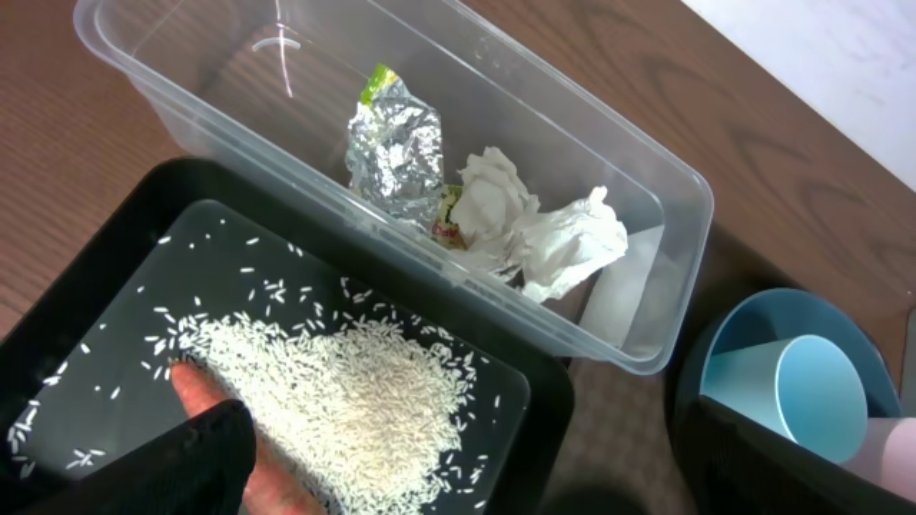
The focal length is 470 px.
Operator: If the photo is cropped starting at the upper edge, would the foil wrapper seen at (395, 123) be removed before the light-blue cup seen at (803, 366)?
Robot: Yes.
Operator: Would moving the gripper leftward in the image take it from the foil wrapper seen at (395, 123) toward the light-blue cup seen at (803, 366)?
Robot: No.
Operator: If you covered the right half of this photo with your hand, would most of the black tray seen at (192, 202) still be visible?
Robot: Yes.
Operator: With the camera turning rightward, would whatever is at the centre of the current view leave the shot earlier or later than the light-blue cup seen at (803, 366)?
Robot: Earlier.
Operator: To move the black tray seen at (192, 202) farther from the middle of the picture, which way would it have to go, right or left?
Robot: Left.
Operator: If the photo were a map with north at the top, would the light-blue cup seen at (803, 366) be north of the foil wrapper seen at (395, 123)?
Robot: No.
